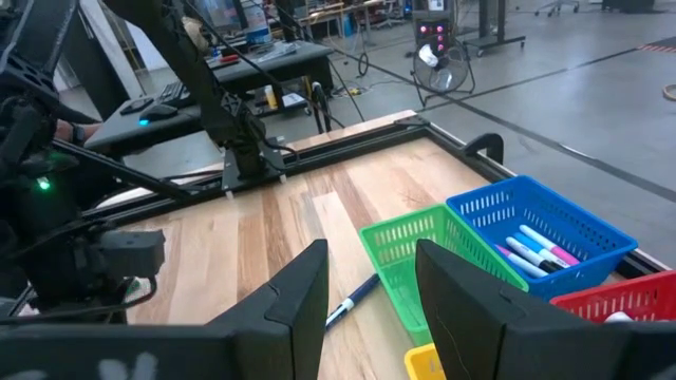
In the approach direction, what's the distance between the fingertips and the blue cap @ column 522, row 238 in cm?
about 26.5cm

side-to-side offset of the blue cap @ column 522, row 238 from fingertips
In cm, please.
20.7cm to the right

